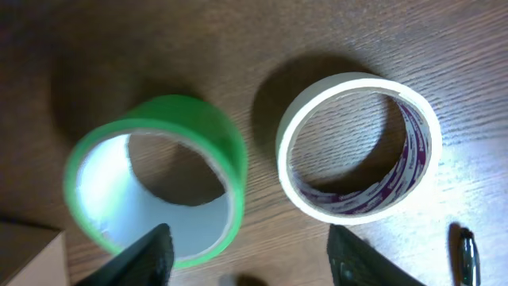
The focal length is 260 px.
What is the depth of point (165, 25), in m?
0.145
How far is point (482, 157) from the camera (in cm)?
16.9
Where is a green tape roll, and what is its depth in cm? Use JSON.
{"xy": [117, 210], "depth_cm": 15.3}
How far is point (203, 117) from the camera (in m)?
0.137
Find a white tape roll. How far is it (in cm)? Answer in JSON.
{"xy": [357, 207], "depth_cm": 16.7}
